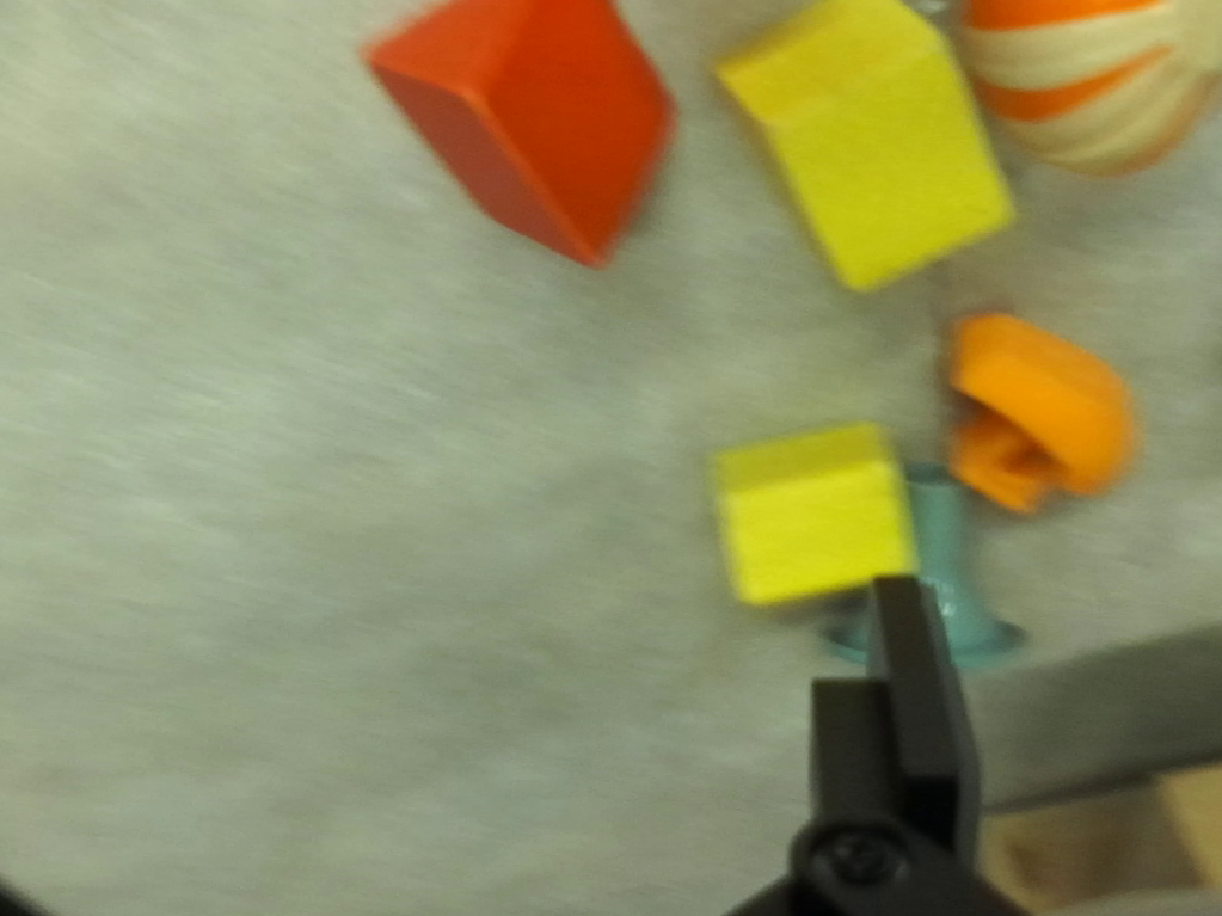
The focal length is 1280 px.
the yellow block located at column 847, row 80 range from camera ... 21.2 centimetres
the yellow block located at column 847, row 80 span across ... 3.4 centimetres
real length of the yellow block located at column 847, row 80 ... 4.9 centimetres
